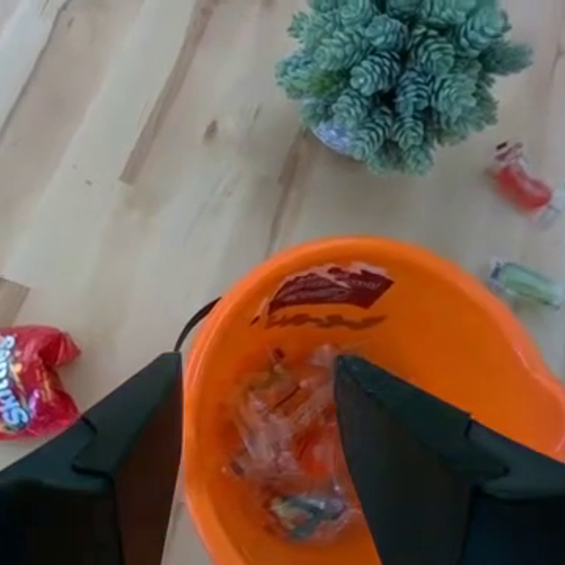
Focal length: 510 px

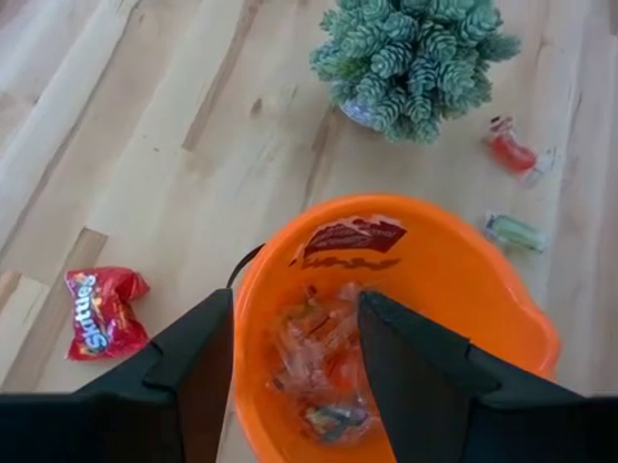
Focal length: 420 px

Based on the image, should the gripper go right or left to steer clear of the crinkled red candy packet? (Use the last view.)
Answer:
right
